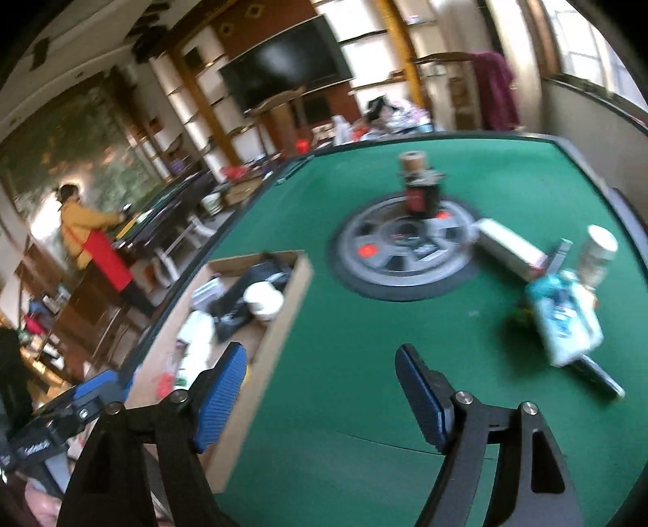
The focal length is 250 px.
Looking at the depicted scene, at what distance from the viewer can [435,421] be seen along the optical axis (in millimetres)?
61

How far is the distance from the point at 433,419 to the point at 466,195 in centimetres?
37.9

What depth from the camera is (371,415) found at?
7.41 inches

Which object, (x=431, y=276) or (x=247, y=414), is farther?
(x=431, y=276)

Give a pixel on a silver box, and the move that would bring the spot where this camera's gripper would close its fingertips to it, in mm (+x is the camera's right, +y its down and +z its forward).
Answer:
(508, 251), offset (202, -67, 81)

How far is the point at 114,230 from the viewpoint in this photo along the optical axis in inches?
58.83

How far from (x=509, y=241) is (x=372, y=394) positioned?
21.6 centimetres

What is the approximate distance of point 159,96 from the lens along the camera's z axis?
202.2 centimetres

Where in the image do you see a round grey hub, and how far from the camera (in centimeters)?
(405, 251), 30.2 centimeters

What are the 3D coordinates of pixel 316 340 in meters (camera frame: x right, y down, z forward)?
(-0.003, 0.065, 0.264)

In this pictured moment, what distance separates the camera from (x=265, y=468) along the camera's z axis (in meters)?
0.18

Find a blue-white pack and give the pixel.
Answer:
[567, 320]

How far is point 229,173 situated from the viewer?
8.363 feet

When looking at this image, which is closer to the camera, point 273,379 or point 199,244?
point 273,379

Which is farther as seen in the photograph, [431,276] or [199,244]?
[199,244]

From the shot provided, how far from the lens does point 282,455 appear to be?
0.612 feet

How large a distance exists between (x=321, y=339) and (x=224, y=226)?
0.44 m

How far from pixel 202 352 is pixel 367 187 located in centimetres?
39.7

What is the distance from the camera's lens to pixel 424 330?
0.734 ft

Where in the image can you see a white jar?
[600, 255]

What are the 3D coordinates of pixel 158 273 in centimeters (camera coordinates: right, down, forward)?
(-154.5, -6.0, 202.7)
